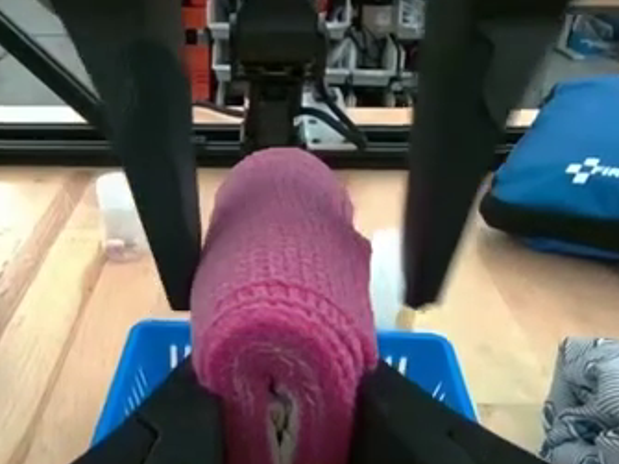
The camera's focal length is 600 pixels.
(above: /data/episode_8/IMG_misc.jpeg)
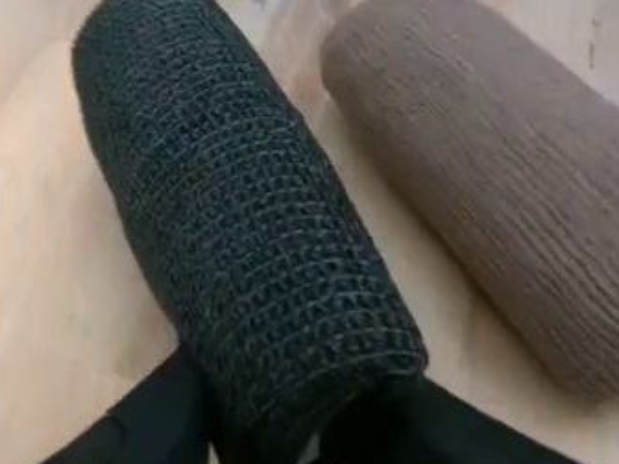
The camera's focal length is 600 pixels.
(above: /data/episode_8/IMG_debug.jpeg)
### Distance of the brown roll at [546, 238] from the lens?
Approximately 11.9 cm.

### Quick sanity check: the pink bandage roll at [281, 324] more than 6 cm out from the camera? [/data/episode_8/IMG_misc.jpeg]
Yes.

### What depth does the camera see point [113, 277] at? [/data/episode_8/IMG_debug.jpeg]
Approximately 13.9 cm.

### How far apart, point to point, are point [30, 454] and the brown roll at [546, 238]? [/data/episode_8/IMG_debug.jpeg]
Approximately 11.0 cm.

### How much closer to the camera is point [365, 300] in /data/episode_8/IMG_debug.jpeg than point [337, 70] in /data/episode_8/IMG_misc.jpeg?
209.8 cm.

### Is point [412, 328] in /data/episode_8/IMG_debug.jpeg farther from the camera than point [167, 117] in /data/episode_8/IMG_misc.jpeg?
No.

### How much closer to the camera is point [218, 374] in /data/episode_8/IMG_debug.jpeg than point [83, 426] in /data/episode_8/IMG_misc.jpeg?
20.8 cm.

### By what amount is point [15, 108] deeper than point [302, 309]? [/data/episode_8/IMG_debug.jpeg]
Approximately 8.6 cm.

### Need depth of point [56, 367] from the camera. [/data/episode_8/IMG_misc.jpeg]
Approximately 33.0 cm.

